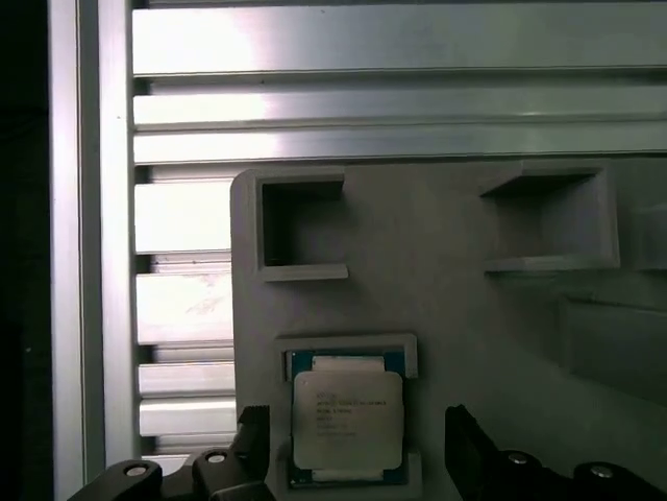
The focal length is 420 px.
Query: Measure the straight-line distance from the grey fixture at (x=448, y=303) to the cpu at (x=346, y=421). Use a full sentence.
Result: Measured in 3D, the distance from the grey fixture at (x=448, y=303) to the cpu at (x=346, y=421) is 6.5 centimetres.
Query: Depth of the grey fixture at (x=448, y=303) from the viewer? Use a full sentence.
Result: The distance from the camera to the grey fixture at (x=448, y=303) is 17.9 centimetres.
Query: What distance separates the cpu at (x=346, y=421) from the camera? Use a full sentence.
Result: The estimated depth of the cpu at (x=346, y=421) from the camera is 16.0 centimetres.
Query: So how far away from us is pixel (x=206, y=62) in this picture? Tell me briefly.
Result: Looking through the camera, pixel (x=206, y=62) is about 18.6 centimetres away.
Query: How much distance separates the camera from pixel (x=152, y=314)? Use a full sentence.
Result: The estimated depth of pixel (x=152, y=314) from the camera is 18.3 centimetres.
